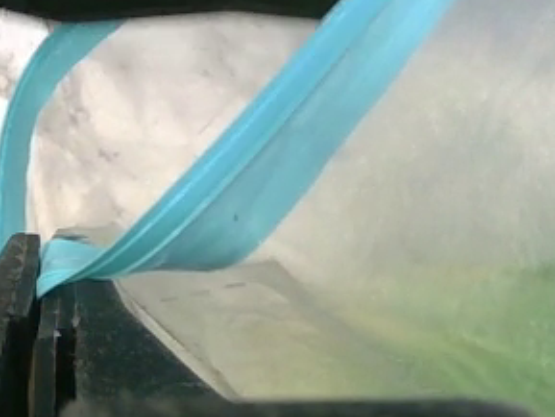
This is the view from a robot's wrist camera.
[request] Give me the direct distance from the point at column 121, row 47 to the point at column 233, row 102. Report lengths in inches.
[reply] It's about 3.3 in.
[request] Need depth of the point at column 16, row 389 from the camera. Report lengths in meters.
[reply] Approximately 0.080 m.
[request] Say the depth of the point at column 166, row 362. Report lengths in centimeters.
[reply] The point at column 166, row 362 sits about 8.9 cm away.
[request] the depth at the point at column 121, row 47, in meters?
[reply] About 0.460 m from the camera.
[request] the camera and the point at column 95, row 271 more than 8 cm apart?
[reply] yes
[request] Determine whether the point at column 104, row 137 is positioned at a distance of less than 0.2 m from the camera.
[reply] no
